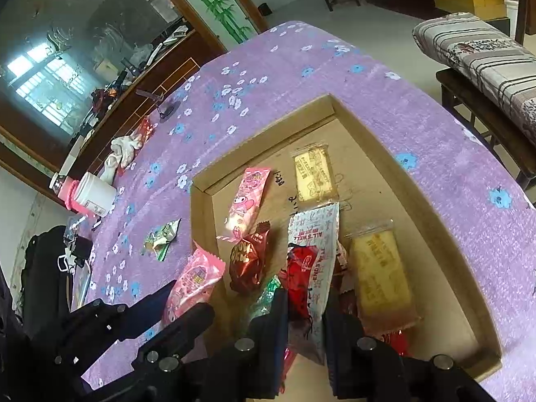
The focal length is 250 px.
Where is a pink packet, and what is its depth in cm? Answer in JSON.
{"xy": [244, 208], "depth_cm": 25.7}
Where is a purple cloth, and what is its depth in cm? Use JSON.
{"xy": [283, 68], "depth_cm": 39.9}
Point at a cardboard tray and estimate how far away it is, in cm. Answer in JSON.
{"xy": [376, 190], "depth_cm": 22.4}
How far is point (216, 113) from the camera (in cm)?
43.1
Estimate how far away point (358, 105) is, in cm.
27.5
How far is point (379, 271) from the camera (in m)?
0.171
